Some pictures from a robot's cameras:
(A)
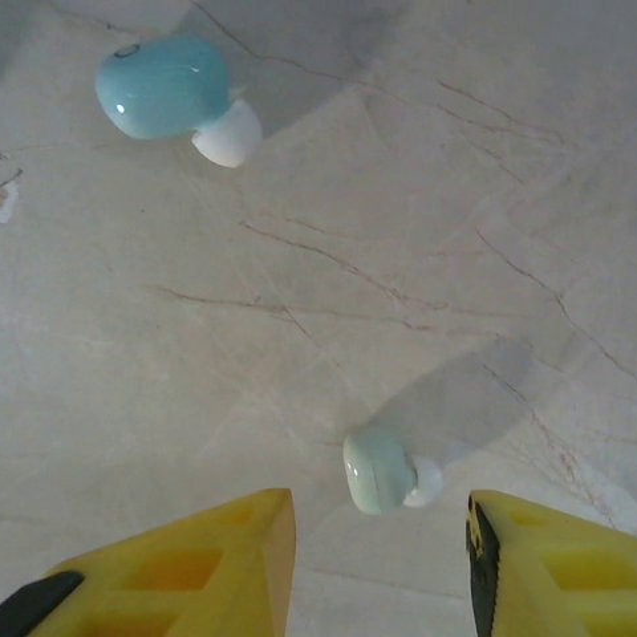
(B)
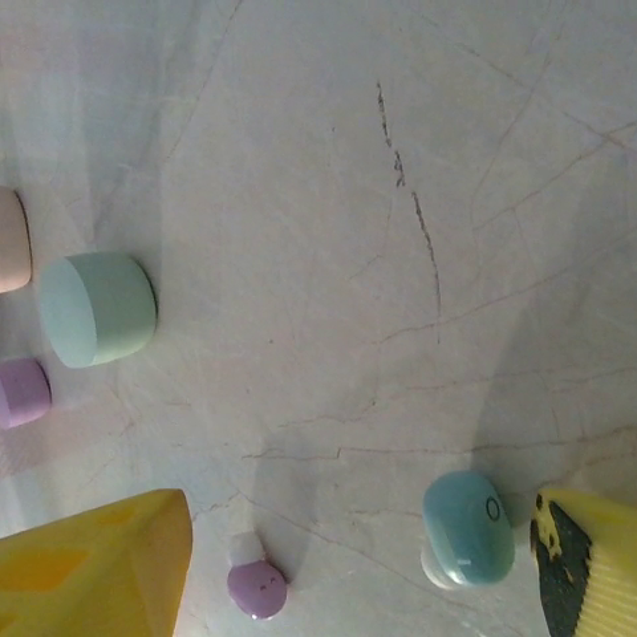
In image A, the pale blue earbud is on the left.
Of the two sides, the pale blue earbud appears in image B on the right.
